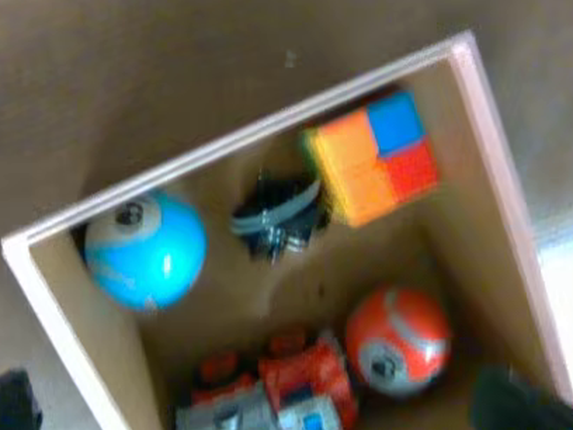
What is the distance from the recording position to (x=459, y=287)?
0.887 feet

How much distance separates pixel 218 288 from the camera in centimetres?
27.3

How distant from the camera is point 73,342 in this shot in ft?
0.552

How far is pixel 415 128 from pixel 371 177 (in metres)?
0.032

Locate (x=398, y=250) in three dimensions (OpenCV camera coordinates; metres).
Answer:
(0.070, 0.023, 0.292)

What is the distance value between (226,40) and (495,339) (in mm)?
223

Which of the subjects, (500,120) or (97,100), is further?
(500,120)

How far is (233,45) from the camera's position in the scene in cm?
25.8

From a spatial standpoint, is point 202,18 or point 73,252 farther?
point 202,18

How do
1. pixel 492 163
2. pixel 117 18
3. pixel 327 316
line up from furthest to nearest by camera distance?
pixel 327 316 > pixel 117 18 > pixel 492 163

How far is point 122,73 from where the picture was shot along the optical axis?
0.818 feet

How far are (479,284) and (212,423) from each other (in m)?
0.155

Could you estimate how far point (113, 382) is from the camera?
7.29 inches

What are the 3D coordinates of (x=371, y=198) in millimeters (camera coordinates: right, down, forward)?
(42, -8, 232)

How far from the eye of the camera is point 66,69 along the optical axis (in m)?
0.244

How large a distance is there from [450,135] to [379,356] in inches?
4.67

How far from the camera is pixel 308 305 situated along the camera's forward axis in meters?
0.285

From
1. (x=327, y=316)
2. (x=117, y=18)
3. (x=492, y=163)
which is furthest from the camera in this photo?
(x=327, y=316)

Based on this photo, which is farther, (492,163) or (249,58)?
(249,58)

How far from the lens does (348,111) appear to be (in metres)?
0.242

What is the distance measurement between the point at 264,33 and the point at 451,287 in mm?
186

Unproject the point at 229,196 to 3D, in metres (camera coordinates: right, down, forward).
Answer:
(-0.034, -0.011, 0.268)
